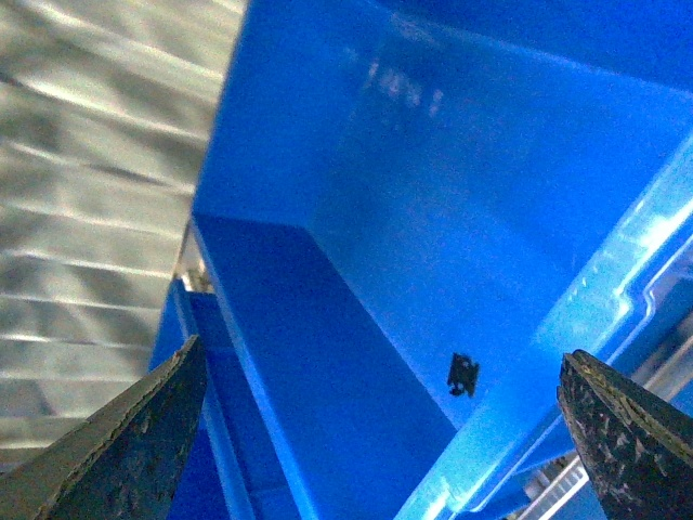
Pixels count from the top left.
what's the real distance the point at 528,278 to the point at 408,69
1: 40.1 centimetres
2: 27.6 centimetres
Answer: 2
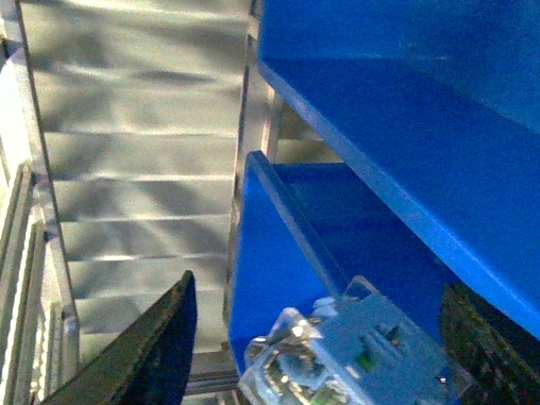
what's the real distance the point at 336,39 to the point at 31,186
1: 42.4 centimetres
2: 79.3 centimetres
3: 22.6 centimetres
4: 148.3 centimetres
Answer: 2
